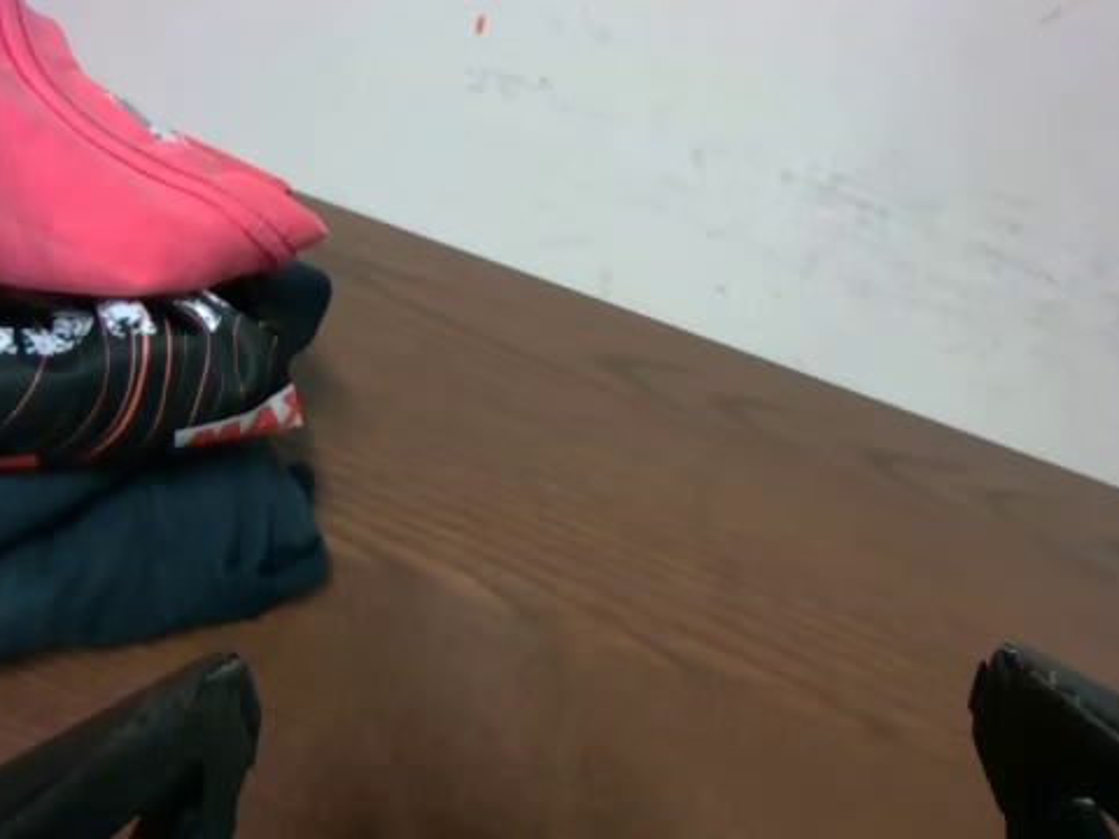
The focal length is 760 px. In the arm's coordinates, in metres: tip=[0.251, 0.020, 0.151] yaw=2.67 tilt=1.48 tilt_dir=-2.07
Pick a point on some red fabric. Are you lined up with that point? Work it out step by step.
Red fabric: pixel (40, 194)
Where the gripper would land, going straight down: below the image
Offset right in the image ~ -0.159 m
Offset up in the image ~ 0.147 m
Image right, in the arm's axes = (cos(yaw), sin(yaw)) = (cos(2.67), sin(2.67)) = (-0.891, 0.454)
Image up, in the arm's axes = (-sin(yaw), cos(yaw)) = (-0.454, -0.891)
Move = offset right * image right + offset up * image up = -0.159 * (-0.891, 0.454) + 0.147 * (-0.454, -0.891) = (0.075, -0.203) m
Target = tip + move = (0.251, 0.020) + (0.075, -0.203) = (0.326, -0.183) m
Length of the move = sqrt(0.075**2 + (-0.203)**2) = 0.216 m
Lined up (within 0.02 m)? 0.216 >= 0.02, so no
